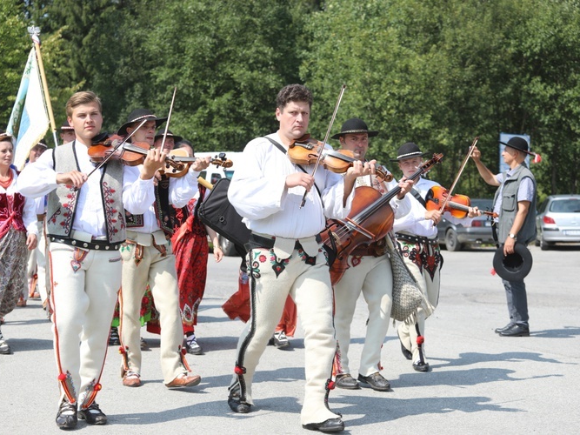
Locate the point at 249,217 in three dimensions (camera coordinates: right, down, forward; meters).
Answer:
(-0.25, 0.00, 5.64)

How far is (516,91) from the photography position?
115 feet

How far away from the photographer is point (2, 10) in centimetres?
3015

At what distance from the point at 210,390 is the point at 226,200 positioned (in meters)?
1.43

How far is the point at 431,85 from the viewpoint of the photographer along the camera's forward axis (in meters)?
31.7

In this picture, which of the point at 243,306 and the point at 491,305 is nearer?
the point at 243,306

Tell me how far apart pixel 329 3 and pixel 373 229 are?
35.1 metres

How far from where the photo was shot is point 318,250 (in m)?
5.79

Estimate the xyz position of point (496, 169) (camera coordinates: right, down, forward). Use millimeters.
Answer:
(8392, -1965, 37562)

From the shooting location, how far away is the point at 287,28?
4269cm

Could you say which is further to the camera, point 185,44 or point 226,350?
point 185,44

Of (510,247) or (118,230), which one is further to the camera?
(510,247)

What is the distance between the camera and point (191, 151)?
25.0ft

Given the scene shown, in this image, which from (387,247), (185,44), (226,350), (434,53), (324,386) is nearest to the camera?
(324,386)

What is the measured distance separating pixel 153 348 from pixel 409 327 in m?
2.49

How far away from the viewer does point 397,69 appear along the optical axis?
31.1m

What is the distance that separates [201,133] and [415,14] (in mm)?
10466

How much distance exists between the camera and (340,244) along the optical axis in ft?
22.1

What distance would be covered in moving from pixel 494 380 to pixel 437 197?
1627 mm

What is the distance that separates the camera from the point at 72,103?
19.0 ft

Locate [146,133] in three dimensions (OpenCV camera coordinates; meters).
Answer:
(-1.10, -0.64, 7.05)

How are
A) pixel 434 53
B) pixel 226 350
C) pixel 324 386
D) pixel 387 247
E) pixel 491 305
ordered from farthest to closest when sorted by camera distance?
pixel 434 53
pixel 491 305
pixel 226 350
pixel 387 247
pixel 324 386

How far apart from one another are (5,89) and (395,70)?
42.7 feet
